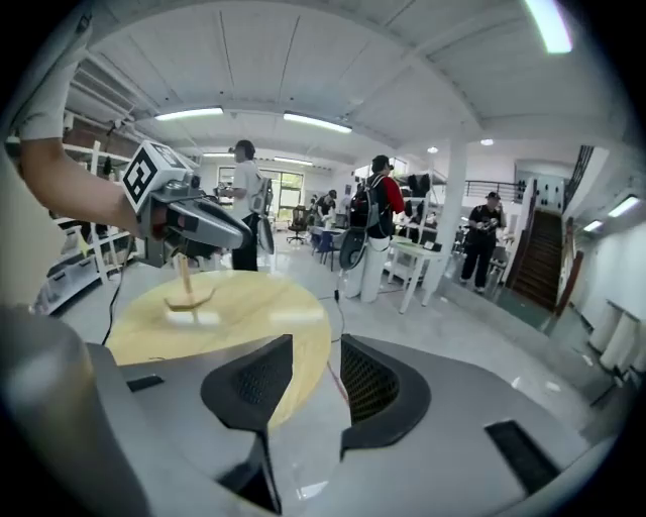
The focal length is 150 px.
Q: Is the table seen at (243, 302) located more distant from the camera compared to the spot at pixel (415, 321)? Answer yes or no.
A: no
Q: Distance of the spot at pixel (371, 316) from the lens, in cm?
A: 161.4
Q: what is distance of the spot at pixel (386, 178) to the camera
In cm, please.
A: 131.3
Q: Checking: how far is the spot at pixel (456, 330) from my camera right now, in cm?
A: 138.0
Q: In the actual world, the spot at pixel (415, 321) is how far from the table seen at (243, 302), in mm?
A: 1846
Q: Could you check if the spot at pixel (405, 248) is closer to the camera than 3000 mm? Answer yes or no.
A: yes
